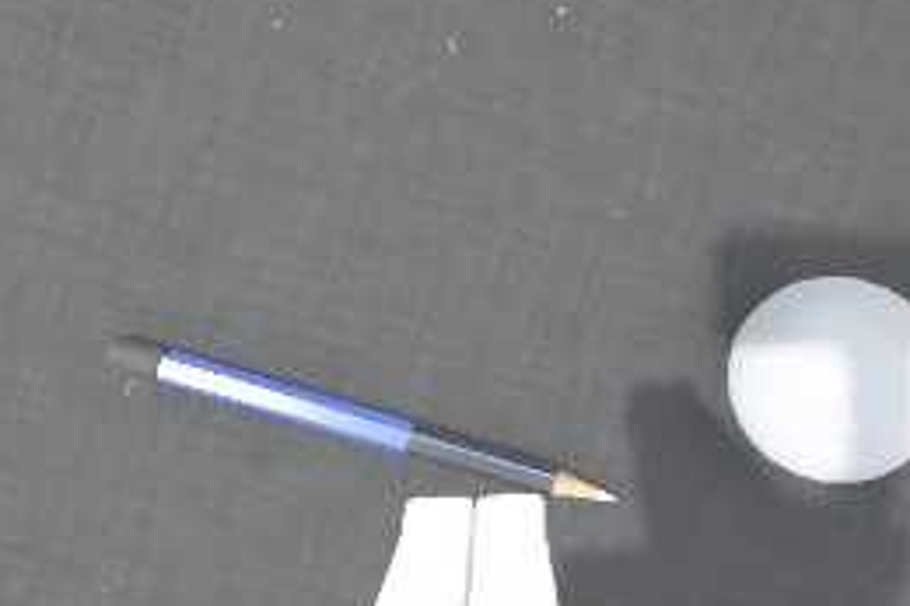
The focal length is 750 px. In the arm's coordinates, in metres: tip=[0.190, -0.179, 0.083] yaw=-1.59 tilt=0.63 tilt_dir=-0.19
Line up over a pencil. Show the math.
Pencil: at (344, 418)
Going straight down, the gripper lands at: (466, 403)
Gap right in the image: about -0.034 m
Gap up in the image: about -0.002 m
Image right, in the arm's axes = (cos(yaw), sin(yaw)) = (cos(-1.59), sin(-1.59)) = (-0.019, -1.000)
Image up, in the arm's axes = (-sin(yaw), cos(yaw)) = (1.000, -0.019)
Move = gap right * image right + gap up * image up = -0.034 * (-0.019, -1.000) + (-0.002) * (1.000, -0.019) = (-0.001, 0.034) m
Target = tip + move = (0.190, -0.179) + (-0.001, 0.034) = (0.189, -0.145) m
Length of the move = sqrt((-0.001)^2 + 0.034^2) = 0.034 m
Lined up before the move (within 0.02 m)? 0.034 >= 0.02, so no
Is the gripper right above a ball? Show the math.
Ball: at (838, 380)
Going straight down, the gripper lands at: (466, 403)
Gap right in the image: about 0.090 m
Gap up in the image: about 0.008 m
Image right, in the arm's axes = (cos(yaw), sin(yaw)) = (cos(-1.59), sin(-1.59)) = (-0.019, -1.000)
Image up, in the arm's axes = (-sin(yaw), cos(yaw)) = (1.000, -0.019)
Move = gap right * image right + gap up * image up = 0.090 * (-0.019, -1.000) + 0.008 * (1.000, -0.019) = (0.006, -0.090) m
Target = tip + move = (0.190, -0.179) + (0.006, -0.090) = (0.196, -0.269) m
Length of the move = sqrt(0.006^2 + (-0.090)^2) = 0.090 m
Lined up (within 0.02 m)? 0.090 >= 0.02, so no
